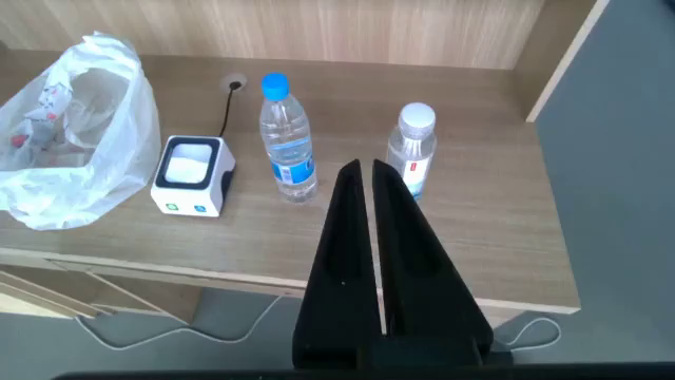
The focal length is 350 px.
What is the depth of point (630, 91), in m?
1.606
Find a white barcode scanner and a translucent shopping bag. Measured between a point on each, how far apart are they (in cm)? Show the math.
White barcode scanner: pixel (192, 176), depth ~ 53.3 cm
Translucent shopping bag: pixel (73, 133), depth ~ 63.2 cm
Difference in the image plane ~ 27.4 cm
Depth difference = 63.2 - 53.3 = 9.9 cm
Straight-line distance = sqrt(difference in the image plane**2 + depth difference**2) = sqrt(27.4**2 + 9.9**2) = 29.1 cm
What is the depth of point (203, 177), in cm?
53.2
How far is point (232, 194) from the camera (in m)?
0.583
